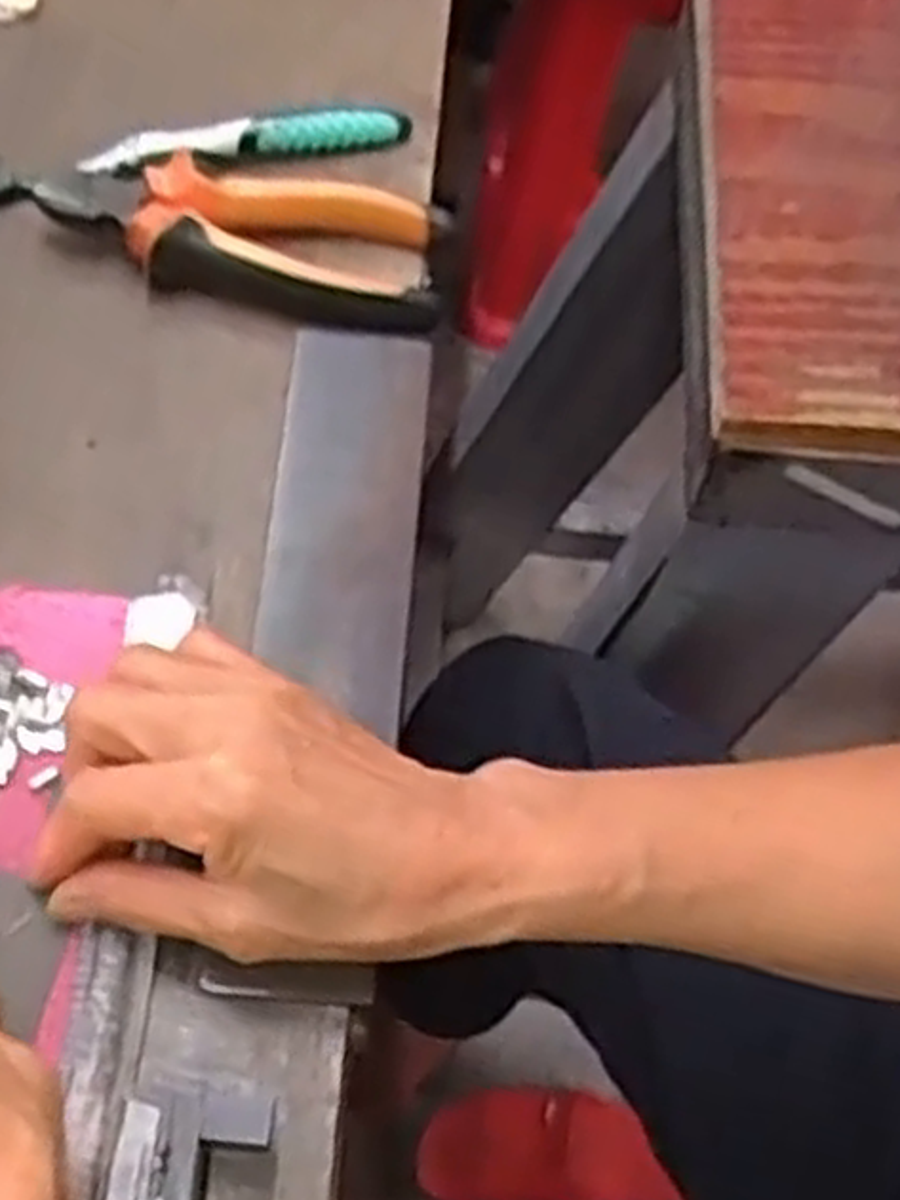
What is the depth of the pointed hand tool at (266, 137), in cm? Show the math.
Edges: (80, 160), (413, 132)
Real span across the line of sight ≈ 13.0 cm
Apparent span = sqrt((413 - 80)^2 + (160 - 132)^2) = 334 px
Focal length ≈ 1410 px
Distance from the camera = focal length * real span / apparent span = 1410 * 13.0 / 334 = 54.9 cm
